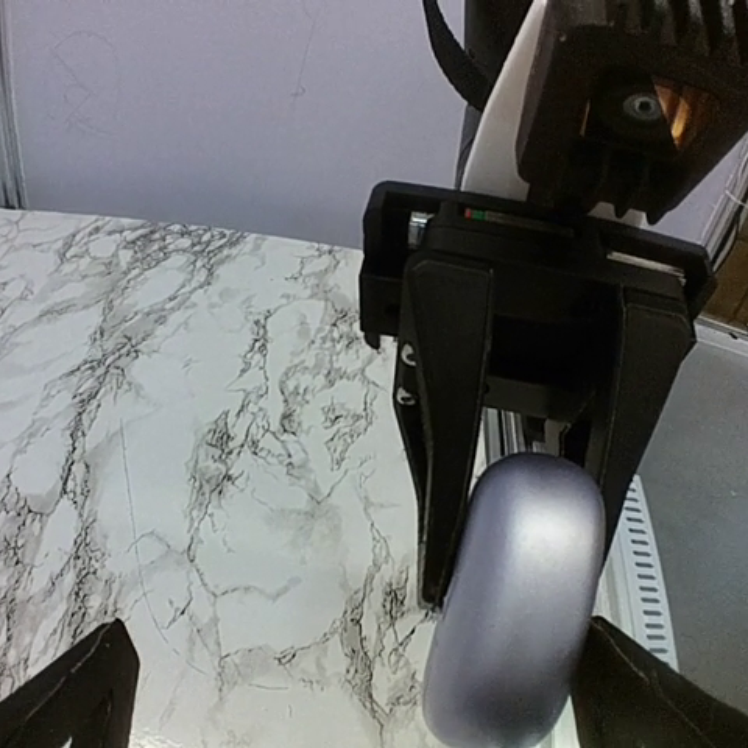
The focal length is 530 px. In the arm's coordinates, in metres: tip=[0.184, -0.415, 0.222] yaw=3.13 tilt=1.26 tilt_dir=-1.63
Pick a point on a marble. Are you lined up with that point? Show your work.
Marble: at (106, 419)
Where the gripper would land if it went straight down: below the image
Error right in the image ≈ -0.164 m
Error up in the image ≈ 0.238 m
Image right, in the arm's axes = (cos(yaw), sin(yaw)) = (cos(3.13), sin(3.13)) = (-1.000, 0.012)
Image up, in the arm's axes = (-sin(yaw), cos(yaw)) = (-0.012, -1.000)
Move = error right × image right + error up × image up = -0.164 × (-1.000, 0.012) + 0.238 × (-0.012, -1.000) = (0.161, -0.240) m
New position = tip + move = (0.184, -0.415) + (0.161, -0.240) = (0.345, -0.655) m
Distance to move = √(0.161² + (-0.240)²) = 0.289 m
Lined up (within 0.02 m)? 0.289 ≥ 0.02, so no
